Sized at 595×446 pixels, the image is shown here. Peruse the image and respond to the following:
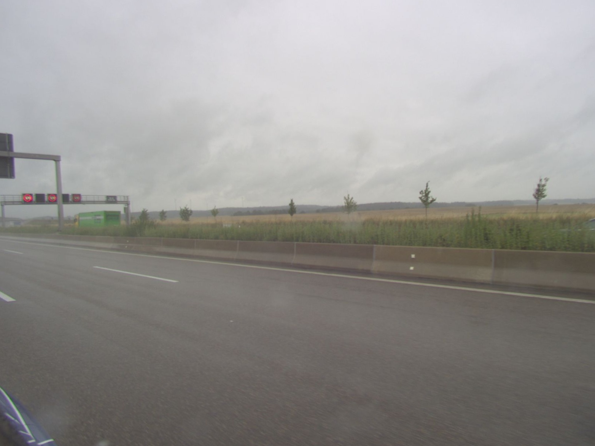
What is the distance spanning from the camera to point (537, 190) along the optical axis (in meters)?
29.9

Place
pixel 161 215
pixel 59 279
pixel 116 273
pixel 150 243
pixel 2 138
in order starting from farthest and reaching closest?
pixel 161 215 > pixel 2 138 > pixel 150 243 > pixel 116 273 > pixel 59 279

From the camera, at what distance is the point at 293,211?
51012mm

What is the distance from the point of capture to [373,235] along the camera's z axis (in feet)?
40.5

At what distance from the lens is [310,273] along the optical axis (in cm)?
1189

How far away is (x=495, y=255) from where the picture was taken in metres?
9.21

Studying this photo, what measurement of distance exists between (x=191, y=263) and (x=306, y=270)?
5693 mm

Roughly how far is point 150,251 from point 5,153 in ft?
81.5

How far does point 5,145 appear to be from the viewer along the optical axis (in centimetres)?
3651

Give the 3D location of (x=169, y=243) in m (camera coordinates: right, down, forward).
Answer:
(-6.94, 1.10, 20.95)

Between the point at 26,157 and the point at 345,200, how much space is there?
32086mm

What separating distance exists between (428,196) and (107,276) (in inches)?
1229

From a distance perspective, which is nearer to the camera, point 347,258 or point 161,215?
point 347,258

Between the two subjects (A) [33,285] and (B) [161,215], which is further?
(B) [161,215]

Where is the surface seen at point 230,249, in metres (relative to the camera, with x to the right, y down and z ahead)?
(-2.93, 1.14, 16.93)

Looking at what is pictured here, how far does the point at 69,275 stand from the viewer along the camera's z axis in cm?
1262

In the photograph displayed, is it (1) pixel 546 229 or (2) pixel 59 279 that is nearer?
(1) pixel 546 229

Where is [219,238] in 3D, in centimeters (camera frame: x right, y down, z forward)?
(-369, 73, 1822)

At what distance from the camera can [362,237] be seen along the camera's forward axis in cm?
1284

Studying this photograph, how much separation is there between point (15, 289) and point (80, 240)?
80.7 feet

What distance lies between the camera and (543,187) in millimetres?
29670

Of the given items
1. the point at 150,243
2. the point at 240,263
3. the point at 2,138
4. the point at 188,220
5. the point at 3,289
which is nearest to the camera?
the point at 3,289

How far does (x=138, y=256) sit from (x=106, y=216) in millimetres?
46991
